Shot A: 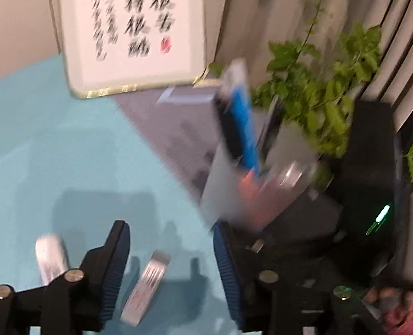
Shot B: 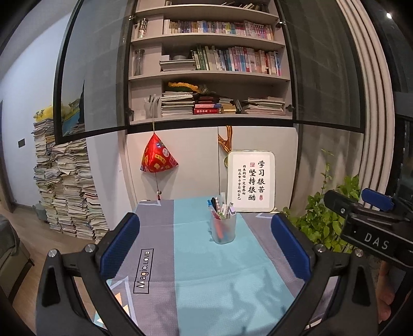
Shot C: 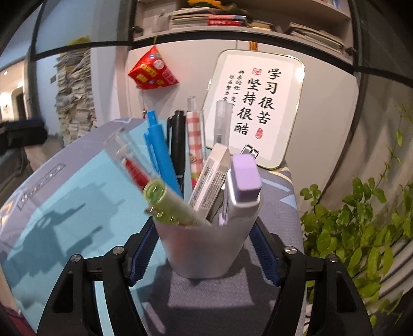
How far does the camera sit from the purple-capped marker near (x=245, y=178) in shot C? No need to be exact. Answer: ~7 cm.
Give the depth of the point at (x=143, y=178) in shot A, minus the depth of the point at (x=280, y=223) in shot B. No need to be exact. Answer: 15 cm.
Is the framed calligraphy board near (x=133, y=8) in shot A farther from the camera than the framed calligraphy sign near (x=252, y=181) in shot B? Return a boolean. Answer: False
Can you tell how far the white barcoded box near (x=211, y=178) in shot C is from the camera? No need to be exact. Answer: ~10 cm.
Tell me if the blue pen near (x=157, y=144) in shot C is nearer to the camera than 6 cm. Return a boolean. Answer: False
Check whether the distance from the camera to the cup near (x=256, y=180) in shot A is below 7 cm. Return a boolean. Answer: False
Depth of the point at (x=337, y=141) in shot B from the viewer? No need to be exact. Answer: ~63 cm.
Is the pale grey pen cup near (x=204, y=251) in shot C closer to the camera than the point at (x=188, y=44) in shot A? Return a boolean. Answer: True
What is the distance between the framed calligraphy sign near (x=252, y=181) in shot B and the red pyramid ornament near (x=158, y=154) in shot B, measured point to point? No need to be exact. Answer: ~44 cm.
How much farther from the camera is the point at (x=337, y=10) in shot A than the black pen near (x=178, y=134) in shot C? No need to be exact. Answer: 40 cm.
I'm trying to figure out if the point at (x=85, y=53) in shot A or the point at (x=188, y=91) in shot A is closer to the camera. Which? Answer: The point at (x=85, y=53) in shot A.
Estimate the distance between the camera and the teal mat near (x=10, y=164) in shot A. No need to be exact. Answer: ~22 cm.
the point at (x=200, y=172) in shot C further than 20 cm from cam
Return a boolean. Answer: False
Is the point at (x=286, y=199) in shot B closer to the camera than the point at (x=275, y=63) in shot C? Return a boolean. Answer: False
